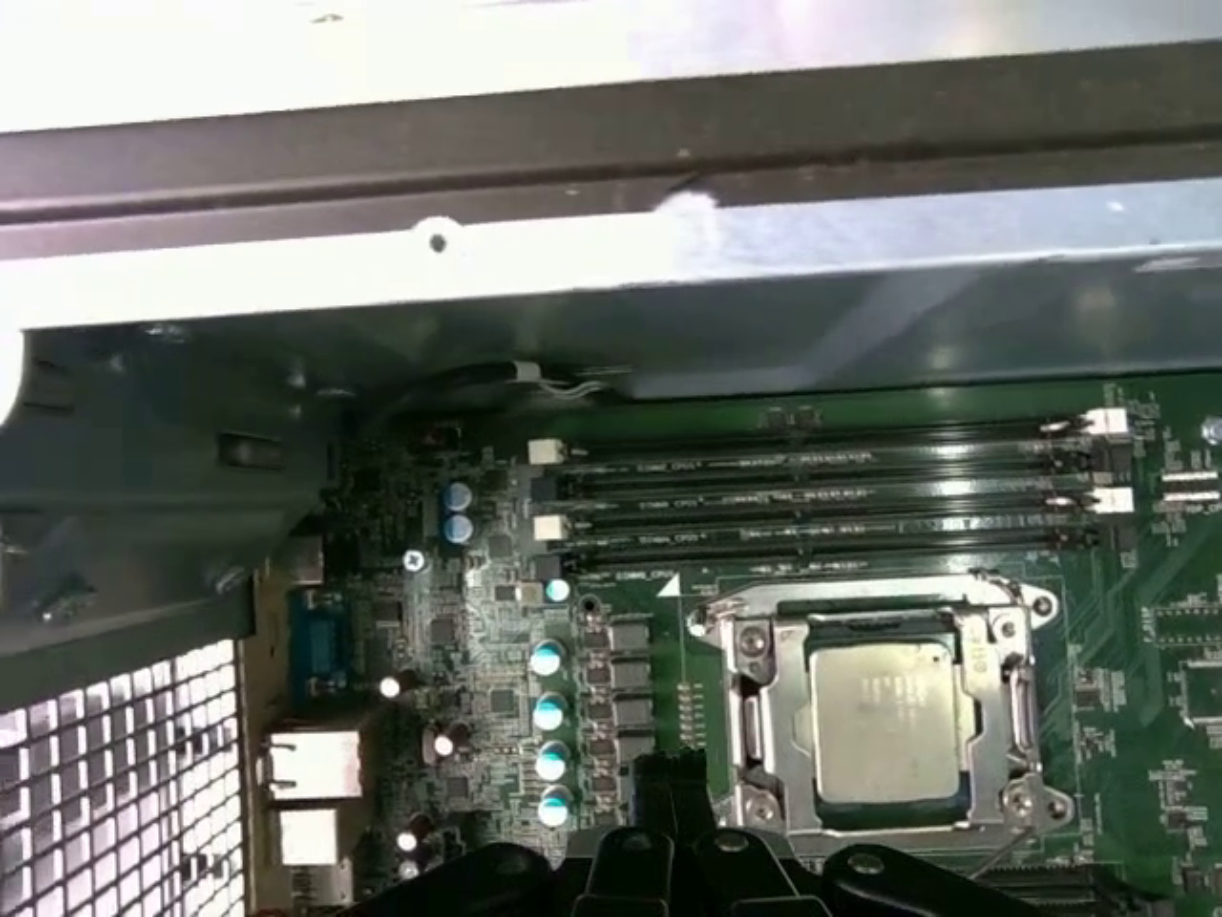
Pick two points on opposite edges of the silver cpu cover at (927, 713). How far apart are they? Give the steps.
Physical size ≈ 8.3 cm
Edge pixels: (729, 723), (1036, 708)
Size in the image = sqrt((1036 - 729)^2 + (723 - 708)^2) = 307 px
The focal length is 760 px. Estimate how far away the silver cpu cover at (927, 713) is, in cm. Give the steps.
Depth = focal length * physical size / size in the image = 760 * 8.3 / 307 = 20.5 cm
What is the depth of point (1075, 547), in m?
0.209
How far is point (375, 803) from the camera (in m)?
0.215
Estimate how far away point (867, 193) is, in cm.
6.8
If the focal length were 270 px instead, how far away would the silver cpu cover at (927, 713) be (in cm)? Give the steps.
Depth = focal length * physical size / size in the image = 270 * 8.3 / 307 = 7.3 cm
